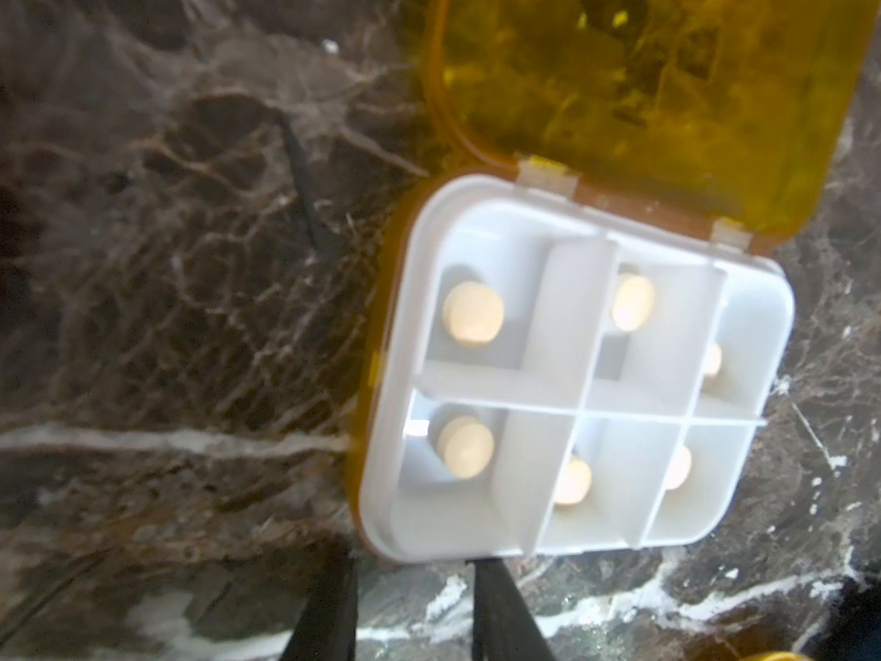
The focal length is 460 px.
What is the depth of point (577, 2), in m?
0.087
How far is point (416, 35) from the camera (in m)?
0.078
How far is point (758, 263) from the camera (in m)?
0.095
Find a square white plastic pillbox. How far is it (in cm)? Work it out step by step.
Position in the image: (561, 394)
Opposite edges: (521, 554), (618, 216)
Size in the image = sqrt((618 - 521)**2 + (554 - 216)**2) = 352 px
True size ~ 6.3 cm
Depth = focal length * true size / size in the image = 460 * 6.3 / 352 = 8.2 cm
